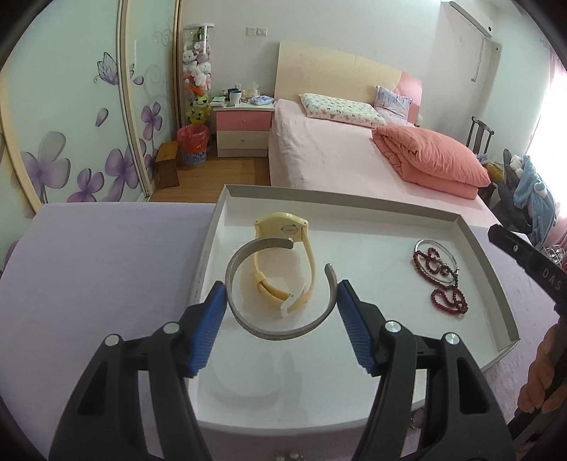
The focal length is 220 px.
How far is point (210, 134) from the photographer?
1700 mm

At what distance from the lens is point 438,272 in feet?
0.670

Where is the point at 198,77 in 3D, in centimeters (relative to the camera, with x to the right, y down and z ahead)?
(-66.1, -121.7, 131.0)

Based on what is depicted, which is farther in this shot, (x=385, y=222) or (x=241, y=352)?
(x=385, y=222)

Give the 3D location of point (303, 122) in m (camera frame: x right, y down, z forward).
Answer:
(0.137, -0.720, 1.321)

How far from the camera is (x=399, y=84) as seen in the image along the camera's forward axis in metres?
1.548

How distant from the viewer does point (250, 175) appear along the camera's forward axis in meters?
1.591

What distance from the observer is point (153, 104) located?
115.2 cm

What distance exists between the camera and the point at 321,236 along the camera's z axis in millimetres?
224

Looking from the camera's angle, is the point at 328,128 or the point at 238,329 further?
the point at 328,128

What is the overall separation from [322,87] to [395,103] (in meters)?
0.710

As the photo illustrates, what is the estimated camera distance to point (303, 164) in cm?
94.2

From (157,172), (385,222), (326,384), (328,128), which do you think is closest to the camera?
(326,384)

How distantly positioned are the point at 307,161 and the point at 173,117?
1418mm

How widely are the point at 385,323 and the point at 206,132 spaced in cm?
176.4

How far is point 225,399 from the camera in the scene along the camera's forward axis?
11.0 centimetres

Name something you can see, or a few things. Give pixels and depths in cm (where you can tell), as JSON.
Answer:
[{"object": "pink bed", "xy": [354, 153], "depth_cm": 110.7}, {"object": "cream watch", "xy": [284, 227], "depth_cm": 17.9}, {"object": "dark red bead necklace", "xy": [448, 284]}, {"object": "lilac tablecloth", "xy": [106, 266], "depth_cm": 16.5}, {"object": "white shallow tray", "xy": [354, 206], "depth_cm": 23.6}, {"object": "thin silver bangle", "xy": [436, 243]}]

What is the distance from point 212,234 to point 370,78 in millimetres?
2142
